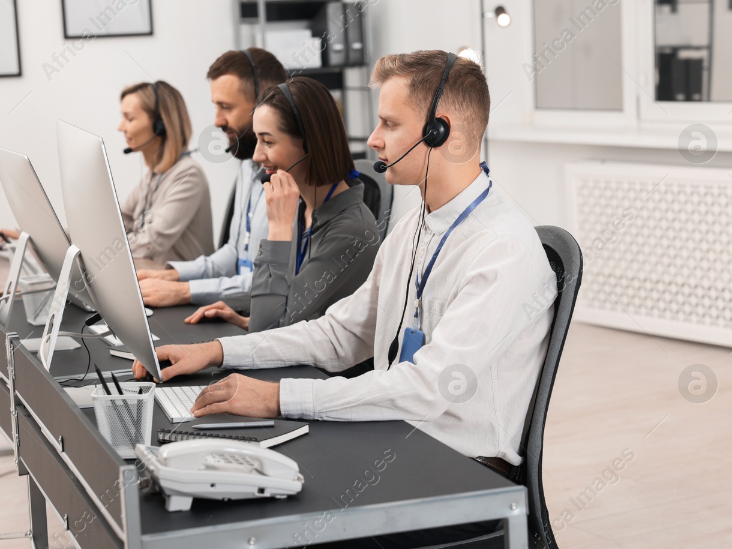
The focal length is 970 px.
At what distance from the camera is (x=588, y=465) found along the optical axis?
2.98 meters

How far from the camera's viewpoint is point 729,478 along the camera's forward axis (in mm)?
2866

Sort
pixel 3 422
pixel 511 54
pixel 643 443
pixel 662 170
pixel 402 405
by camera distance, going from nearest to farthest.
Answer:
1. pixel 402 405
2. pixel 3 422
3. pixel 643 443
4. pixel 662 170
5. pixel 511 54

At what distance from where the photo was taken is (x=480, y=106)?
169cm

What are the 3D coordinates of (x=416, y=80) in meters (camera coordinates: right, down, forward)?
(0.09, -0.33, 1.64)

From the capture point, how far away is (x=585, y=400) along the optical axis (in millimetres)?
3630

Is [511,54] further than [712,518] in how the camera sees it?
Yes

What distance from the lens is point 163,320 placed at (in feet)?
7.34

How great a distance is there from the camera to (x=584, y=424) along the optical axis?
337 cm

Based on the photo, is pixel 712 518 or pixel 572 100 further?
pixel 572 100

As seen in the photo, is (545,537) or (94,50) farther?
(94,50)

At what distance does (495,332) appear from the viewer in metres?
1.47

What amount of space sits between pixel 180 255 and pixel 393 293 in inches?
65.3

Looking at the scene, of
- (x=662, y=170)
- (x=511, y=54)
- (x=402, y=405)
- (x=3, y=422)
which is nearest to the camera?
(x=402, y=405)

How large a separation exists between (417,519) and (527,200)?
13.7 feet

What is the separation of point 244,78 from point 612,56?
103 inches

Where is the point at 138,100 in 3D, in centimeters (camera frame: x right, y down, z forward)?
(-78, -60, 331)

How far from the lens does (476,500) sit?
1.17 meters

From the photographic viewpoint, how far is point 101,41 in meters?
4.95

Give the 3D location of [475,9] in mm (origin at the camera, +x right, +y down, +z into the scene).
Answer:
(587, -1421, 5192)

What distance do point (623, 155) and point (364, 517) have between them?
3921 mm

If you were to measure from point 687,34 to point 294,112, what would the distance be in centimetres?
292

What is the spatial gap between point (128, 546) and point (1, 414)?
976 mm
